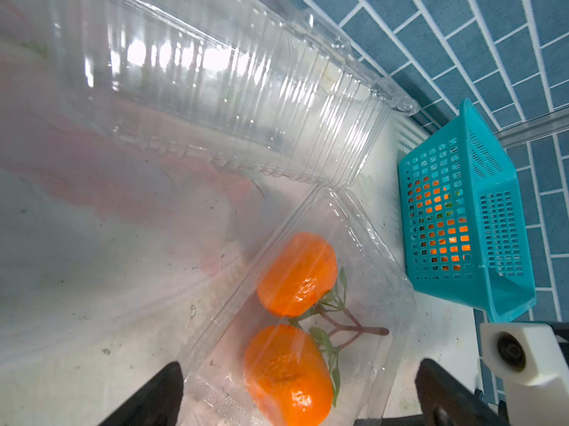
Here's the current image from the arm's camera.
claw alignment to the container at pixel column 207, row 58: 7.3 cm left and 11.4 cm up
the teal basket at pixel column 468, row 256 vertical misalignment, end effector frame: 6.7 cm down
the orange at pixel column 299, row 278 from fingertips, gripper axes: 0.1 cm left, 3.7 cm down and 9.5 cm forward
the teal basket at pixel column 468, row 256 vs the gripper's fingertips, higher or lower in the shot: Higher
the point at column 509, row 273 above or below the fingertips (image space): Above
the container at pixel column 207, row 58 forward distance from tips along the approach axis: 15.9 cm
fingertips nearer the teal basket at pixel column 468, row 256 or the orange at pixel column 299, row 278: The orange
